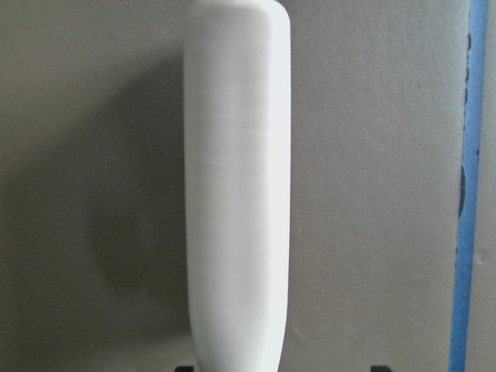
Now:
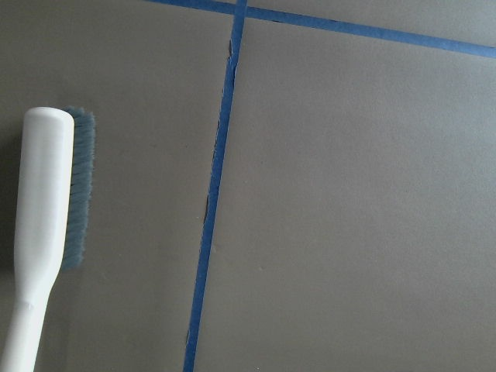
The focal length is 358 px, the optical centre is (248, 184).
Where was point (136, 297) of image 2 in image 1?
[356, 360]
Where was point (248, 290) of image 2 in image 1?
out of view
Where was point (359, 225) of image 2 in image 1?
out of view
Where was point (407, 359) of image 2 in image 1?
out of view
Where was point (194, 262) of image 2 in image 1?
[449, 286]
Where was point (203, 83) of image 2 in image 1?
out of view
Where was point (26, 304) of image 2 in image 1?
out of view
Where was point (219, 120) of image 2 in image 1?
[471, 34]
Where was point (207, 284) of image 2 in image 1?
[471, 321]
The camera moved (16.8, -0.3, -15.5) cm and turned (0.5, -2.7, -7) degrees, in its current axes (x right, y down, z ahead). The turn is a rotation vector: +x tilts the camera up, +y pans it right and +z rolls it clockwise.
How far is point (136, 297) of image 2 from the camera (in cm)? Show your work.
Same point in image 1: (356, 360)
Lens distortion: small
Without the rotation = (356, 360) rotated by (-0.5, 2.7, 7) degrees = (352, 380)
Shift in x = 352 − 136 = 216 px
Pixels from centre = 352 − 248 = 104 px
Depth = (focal length × move right − pixels from centre × move ahead) / shift = (358 × 16.8 − 104 × (-15.5)) / 216 = (6014.4 − (-1612)) / 216 = 7626.4 / 216 = 35.3 cm
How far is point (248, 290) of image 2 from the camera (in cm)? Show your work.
Same point in image 1: out of view, so can't triangulate
Estimated depth ≈ 35.4 cm
